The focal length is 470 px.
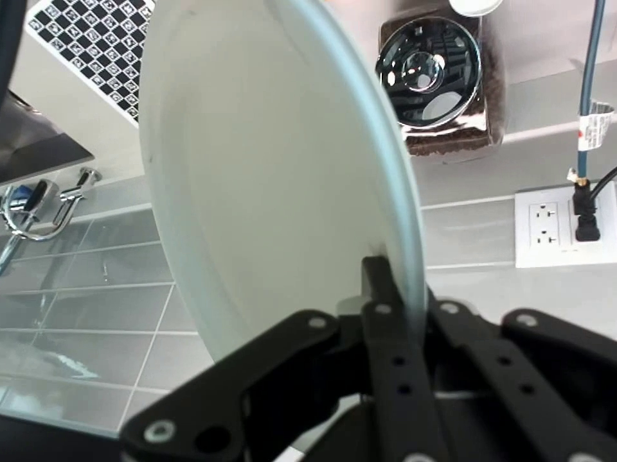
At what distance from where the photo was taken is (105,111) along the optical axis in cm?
102.8

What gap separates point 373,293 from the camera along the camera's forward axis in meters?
0.141

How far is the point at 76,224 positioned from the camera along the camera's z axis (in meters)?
1.203

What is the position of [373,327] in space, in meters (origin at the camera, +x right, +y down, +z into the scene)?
(0.016, 0.024, 0.117)

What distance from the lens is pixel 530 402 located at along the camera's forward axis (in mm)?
85

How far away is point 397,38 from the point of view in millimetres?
574

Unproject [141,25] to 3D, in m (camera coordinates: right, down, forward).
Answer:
(-0.274, -0.339, 0.776)

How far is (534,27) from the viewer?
0.659 meters

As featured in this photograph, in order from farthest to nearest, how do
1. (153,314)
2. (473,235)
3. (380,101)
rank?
1. (153,314)
2. (473,235)
3. (380,101)

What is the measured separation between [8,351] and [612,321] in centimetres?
117.6

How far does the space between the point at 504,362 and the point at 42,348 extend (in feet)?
3.697

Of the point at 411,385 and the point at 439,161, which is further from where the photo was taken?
the point at 439,161

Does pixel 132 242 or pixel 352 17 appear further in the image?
pixel 132 242

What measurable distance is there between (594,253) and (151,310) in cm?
73.3

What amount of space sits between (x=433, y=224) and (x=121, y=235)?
0.720m

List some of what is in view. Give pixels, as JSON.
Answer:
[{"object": "plate", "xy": [278, 153]}]

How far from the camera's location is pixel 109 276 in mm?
1024

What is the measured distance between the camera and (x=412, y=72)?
0.569 metres
